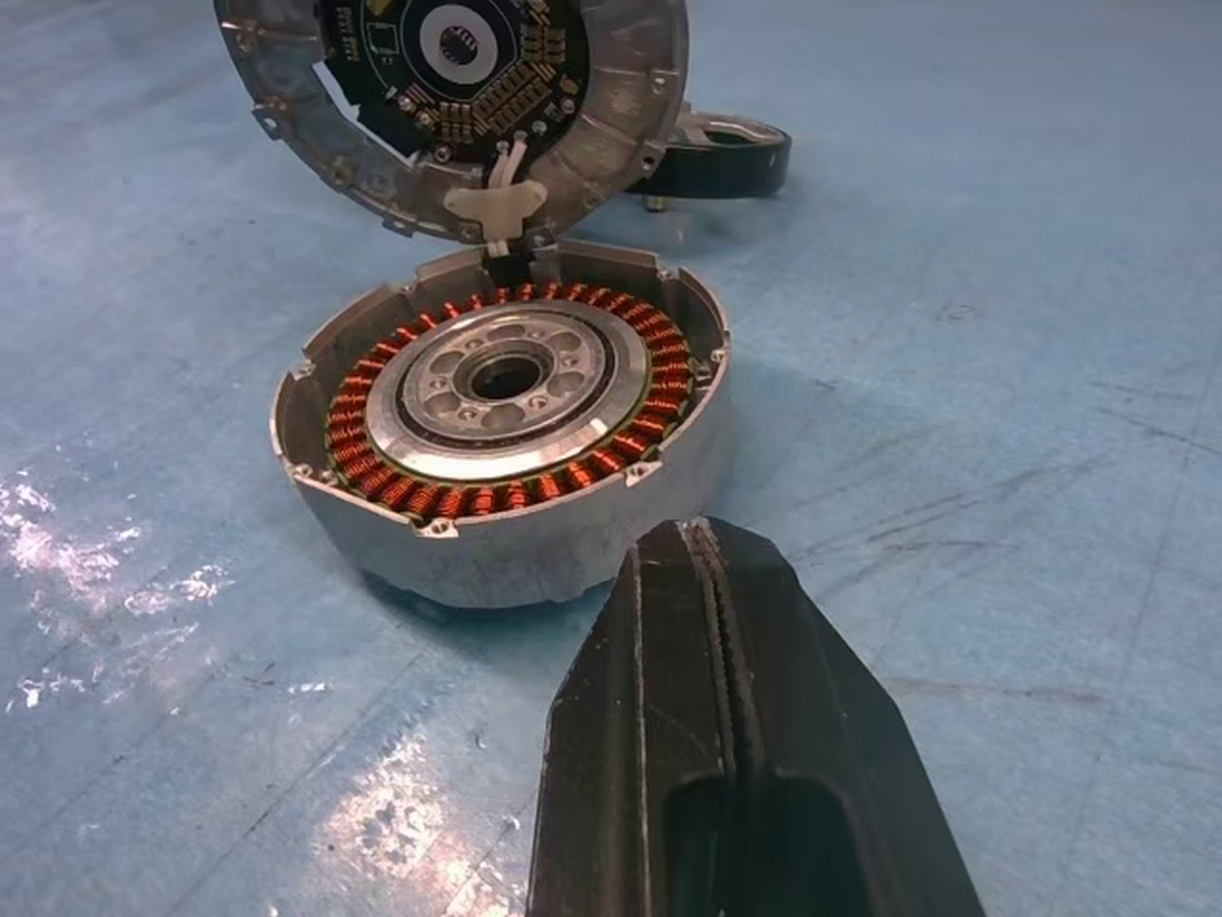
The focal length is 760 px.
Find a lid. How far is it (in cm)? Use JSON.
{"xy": [478, 123], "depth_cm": 17.4}
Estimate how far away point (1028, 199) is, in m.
0.244
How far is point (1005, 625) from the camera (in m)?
0.140
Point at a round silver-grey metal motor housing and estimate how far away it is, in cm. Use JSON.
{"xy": [545, 553], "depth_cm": 13.5}
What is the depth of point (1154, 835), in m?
0.113
